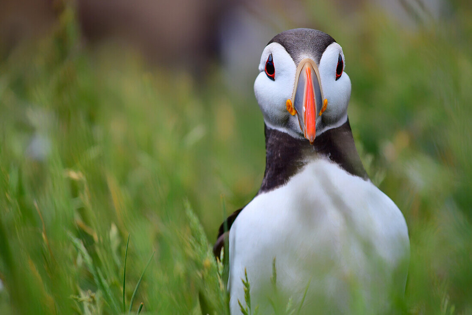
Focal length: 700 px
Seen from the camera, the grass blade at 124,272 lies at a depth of 41.2 centimeters.
